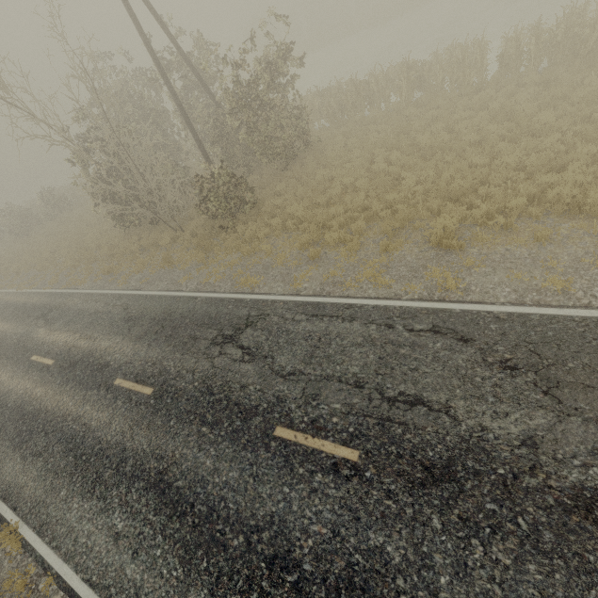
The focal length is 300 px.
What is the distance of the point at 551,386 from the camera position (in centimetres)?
495

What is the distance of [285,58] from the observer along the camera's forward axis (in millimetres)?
13006

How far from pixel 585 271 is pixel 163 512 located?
390 inches

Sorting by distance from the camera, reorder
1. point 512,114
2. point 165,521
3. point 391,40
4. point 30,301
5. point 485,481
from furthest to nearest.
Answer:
1. point 391,40
2. point 30,301
3. point 512,114
4. point 165,521
5. point 485,481

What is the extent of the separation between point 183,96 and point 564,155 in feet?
60.2

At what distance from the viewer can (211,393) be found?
7.44 meters

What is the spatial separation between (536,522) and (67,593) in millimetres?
8224

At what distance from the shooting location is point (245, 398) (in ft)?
22.8

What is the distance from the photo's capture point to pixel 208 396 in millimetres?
7394

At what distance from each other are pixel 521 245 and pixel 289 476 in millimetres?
7441

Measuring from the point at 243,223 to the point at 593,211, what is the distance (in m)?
11.6

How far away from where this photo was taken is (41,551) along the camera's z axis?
253 inches

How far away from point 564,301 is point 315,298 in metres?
5.44

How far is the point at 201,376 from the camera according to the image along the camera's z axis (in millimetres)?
7958

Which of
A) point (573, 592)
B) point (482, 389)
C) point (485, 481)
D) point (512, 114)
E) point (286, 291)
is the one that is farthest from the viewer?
point (512, 114)

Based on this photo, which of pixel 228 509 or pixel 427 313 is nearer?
pixel 228 509

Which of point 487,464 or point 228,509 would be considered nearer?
point 487,464

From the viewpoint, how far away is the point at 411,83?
16403 millimetres

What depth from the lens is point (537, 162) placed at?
8948mm

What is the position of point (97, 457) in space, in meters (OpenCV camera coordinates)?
(-4.98, 3.92, 7.45)

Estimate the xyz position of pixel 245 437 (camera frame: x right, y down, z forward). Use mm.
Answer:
(-1124, 2906, 6317)

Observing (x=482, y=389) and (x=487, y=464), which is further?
(x=482, y=389)

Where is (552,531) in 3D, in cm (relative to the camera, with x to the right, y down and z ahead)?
(326, 299, 386)
